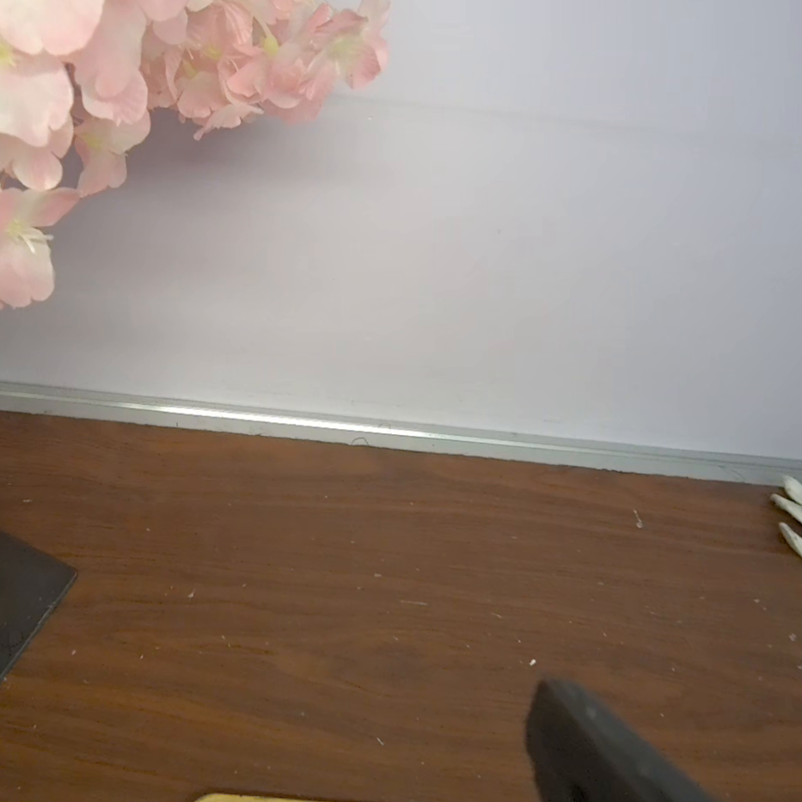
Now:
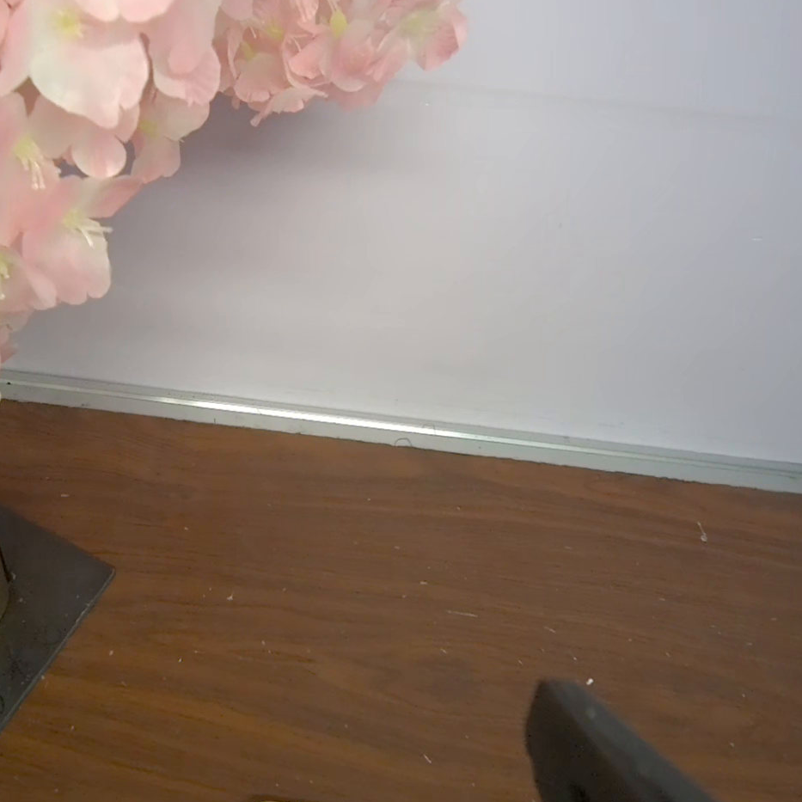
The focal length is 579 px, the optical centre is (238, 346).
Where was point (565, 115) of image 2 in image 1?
[498, 128]
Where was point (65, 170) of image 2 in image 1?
[6, 183]
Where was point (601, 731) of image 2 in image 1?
on the gripper
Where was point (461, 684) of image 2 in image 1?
[411, 669]
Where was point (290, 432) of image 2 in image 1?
[251, 434]
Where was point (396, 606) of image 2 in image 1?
[351, 598]
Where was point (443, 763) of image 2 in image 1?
[394, 745]
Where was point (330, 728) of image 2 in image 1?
[286, 716]
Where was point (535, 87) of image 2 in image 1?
[469, 102]
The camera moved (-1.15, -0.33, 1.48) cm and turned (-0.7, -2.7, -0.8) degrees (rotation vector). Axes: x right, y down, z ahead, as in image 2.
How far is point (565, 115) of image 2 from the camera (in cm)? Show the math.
Match in image 1: (498, 128)
Lens distortion: small, but non-square pixels can throw off triangulation
Estimated depth ≈ 38.1 cm
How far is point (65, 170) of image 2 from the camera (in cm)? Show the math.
Match in image 1: (6, 183)
Lens distortion: small, but non-square pixels can throw off triangulation
Estimated depth ≈ 14.3 cm
